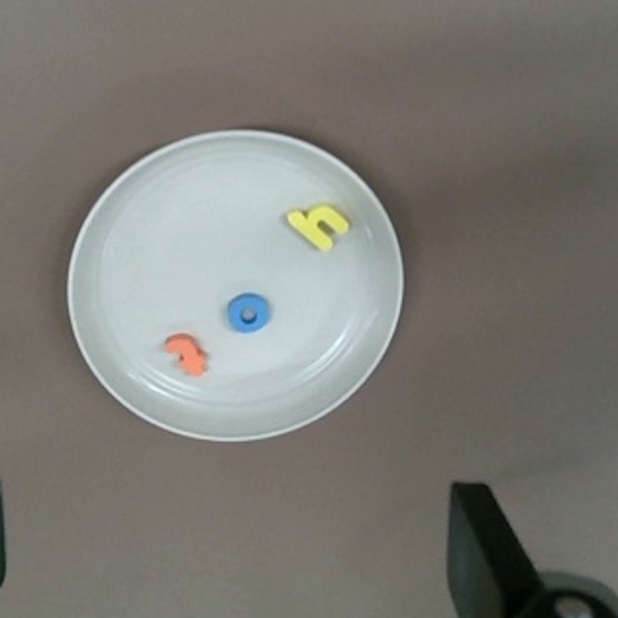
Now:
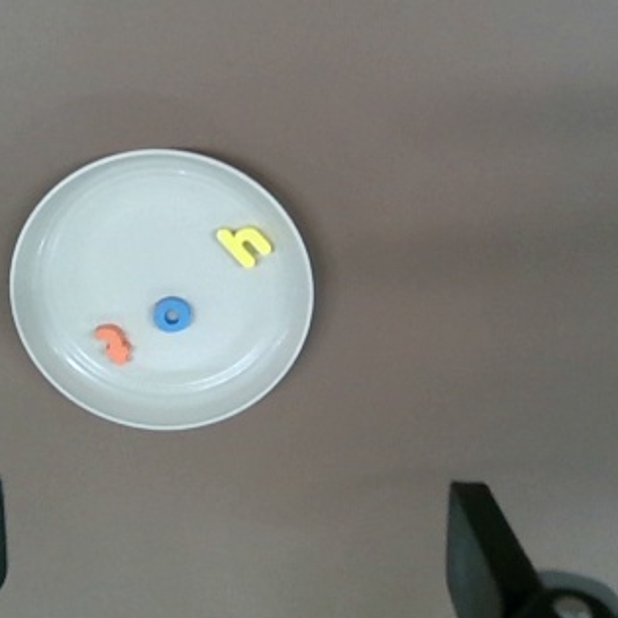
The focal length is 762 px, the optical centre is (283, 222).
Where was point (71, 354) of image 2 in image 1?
[142, 372]
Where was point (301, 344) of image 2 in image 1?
[394, 324]
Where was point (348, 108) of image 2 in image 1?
[415, 59]
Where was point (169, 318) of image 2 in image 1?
[245, 318]
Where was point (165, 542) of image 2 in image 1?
[266, 557]
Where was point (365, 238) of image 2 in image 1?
[448, 199]
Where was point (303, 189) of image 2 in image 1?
[375, 155]
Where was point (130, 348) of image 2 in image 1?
[205, 356]
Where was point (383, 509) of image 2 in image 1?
[494, 487]
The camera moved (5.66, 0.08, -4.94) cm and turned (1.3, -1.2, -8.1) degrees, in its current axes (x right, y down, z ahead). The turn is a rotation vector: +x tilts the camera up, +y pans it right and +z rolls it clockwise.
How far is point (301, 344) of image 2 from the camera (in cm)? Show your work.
Same point in image 1: (394, 324)
Lens distortion: small
With the camera's turn undone = (394, 324) rotated by (-1.3, 1.2, 8.1) degrees = (394, 358)
Shift in x = 394 - 301 = 93 px
Pixels from centre = 394 - 283 = 111 px
Depth = (focal length × move right - pixels from centre × move ahead) / shift = (762 × 5.66 - 111 × (-4.94)) / 93 = (4312.92 - (-548.34)) / 93 = 4861.26 / 93 = 52.3 cm
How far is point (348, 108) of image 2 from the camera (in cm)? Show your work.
Same point in image 1: (415, 59)
Lens distortion: small
With the camera's turn undone = (415, 59) rotated by (-1.3, 1.2, 8.1) degrees = (451, 98)
Shift in x = 451 - 348 = 103 px
Pixels from centre = 451 - 283 = 168 px
Depth = (focal length × move right - pixels from centre × move ahead) / shift = (762 × 5.66 - 168 × (-4.94)) / 103 = (4312.92 - (-829.92)) / 103 = 5142.84 / 103 = 49.9 cm
